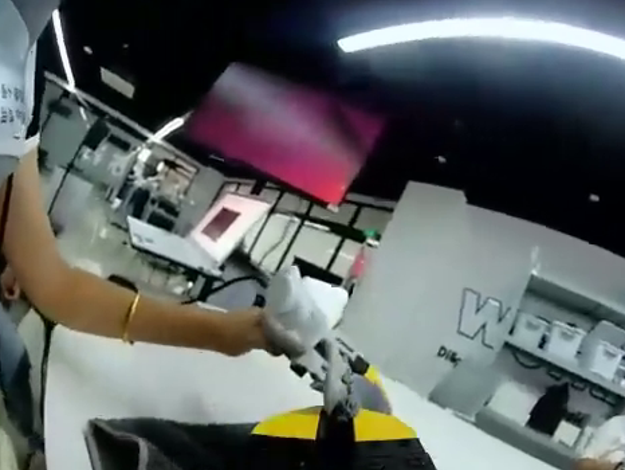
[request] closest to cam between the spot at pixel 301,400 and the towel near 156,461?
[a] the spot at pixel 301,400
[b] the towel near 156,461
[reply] b
